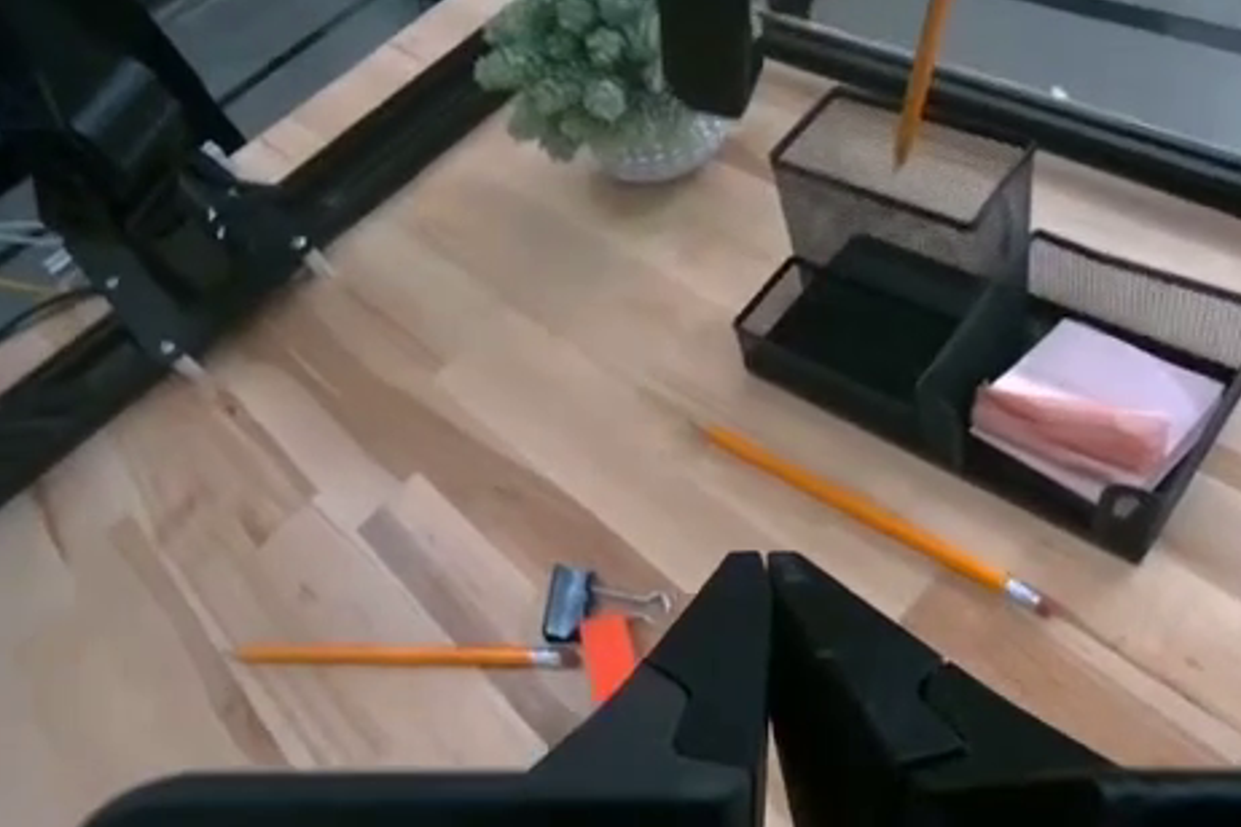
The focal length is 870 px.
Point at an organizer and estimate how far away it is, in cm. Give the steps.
Position in the image: (925, 288)
Edges: (783, 206), (1224, 424)
Size in the image = √((1224 - 783)² + (424 - 206)²) = 492 px
True size ≈ 21.2 cm
Depth = focal length × true size / size in the image = 870 × 21.2 / 492 = 37.5 cm
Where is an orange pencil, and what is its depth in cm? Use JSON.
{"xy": [363, 656], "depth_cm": 40.9}
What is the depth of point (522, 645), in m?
0.395
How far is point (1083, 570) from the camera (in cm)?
35.2
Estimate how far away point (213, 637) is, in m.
0.440
